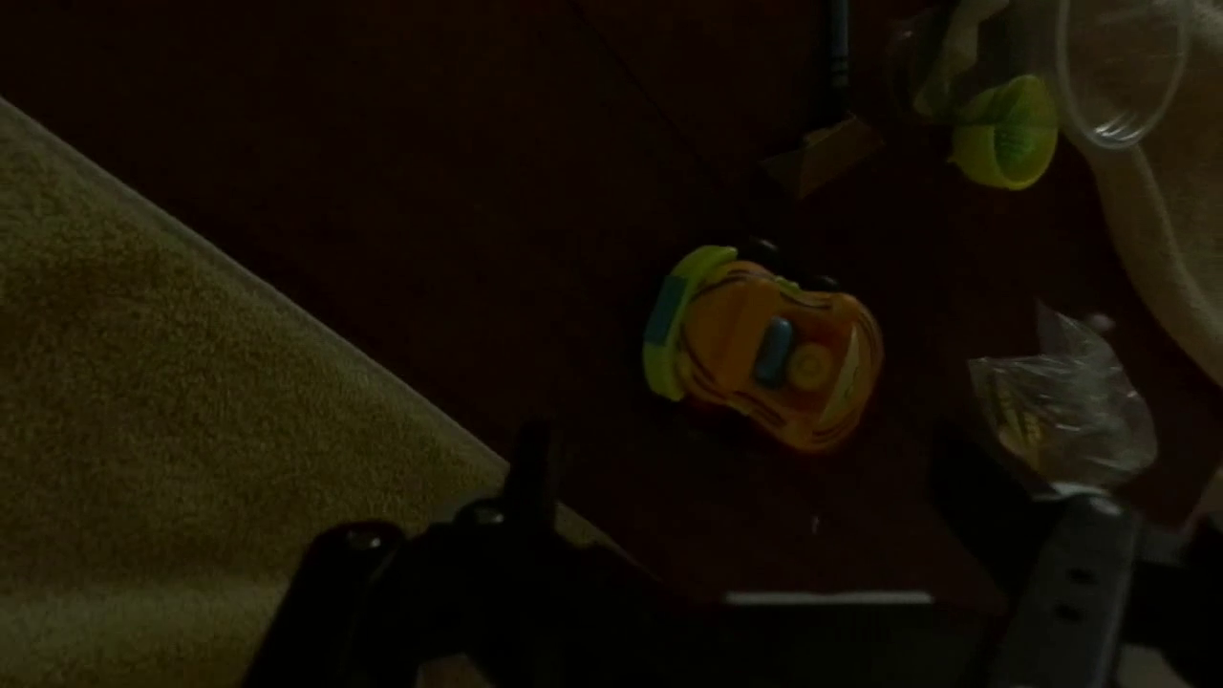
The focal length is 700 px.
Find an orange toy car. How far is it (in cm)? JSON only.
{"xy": [754, 350], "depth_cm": 28.8}
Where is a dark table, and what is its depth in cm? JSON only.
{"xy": [410, 190], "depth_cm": 27.2}
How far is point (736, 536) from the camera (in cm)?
38.7
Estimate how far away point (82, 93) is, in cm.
22.0
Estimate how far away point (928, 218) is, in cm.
41.1
